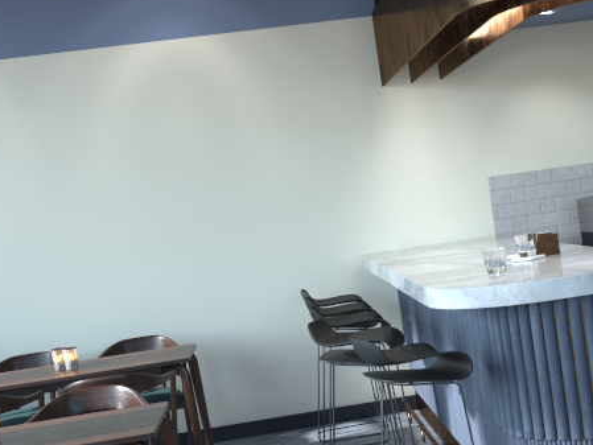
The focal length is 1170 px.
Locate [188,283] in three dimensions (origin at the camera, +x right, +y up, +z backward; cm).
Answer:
(-71, -40, -787)

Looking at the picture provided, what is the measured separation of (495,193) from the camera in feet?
26.0

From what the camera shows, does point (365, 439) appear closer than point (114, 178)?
Yes

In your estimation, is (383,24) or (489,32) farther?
(383,24)

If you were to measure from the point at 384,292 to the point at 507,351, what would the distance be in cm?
336

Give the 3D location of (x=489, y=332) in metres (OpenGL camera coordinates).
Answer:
(0.78, -0.44, -4.67)

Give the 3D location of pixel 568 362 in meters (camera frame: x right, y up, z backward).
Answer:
(1.03, -0.53, -4.36)

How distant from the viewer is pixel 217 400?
789 cm

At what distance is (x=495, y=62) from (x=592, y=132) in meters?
0.83

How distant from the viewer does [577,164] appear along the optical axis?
794 centimetres

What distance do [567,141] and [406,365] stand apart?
1.89 m

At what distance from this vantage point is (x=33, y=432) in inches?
187

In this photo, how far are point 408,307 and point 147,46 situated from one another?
7.96 ft

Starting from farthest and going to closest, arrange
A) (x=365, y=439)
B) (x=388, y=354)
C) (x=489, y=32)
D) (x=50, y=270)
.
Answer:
1. (x=50, y=270)
2. (x=365, y=439)
3. (x=489, y=32)
4. (x=388, y=354)

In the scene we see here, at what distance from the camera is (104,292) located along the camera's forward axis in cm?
786

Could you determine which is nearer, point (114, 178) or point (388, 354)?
point (388, 354)

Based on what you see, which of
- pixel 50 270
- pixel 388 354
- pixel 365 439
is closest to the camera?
pixel 388 354

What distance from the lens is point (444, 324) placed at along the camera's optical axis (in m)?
5.90

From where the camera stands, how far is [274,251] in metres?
7.89

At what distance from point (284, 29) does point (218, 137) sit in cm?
84

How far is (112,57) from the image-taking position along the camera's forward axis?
7.84 meters

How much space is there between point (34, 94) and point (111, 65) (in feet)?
1.71

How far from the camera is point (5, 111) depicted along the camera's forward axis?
25.7 ft
